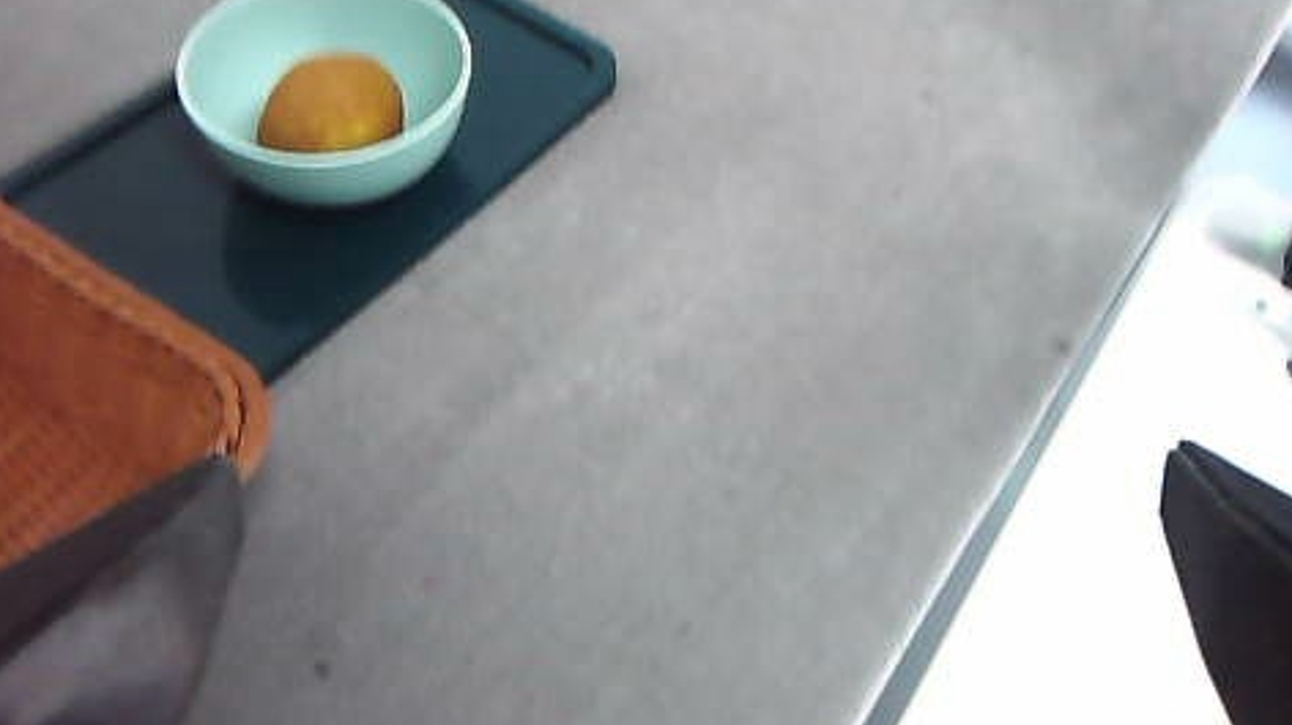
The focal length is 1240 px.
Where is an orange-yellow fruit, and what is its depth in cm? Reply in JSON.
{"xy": [335, 102], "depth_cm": 53.1}
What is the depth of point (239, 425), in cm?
40.4
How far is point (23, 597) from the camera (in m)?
0.093
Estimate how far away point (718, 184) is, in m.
0.591
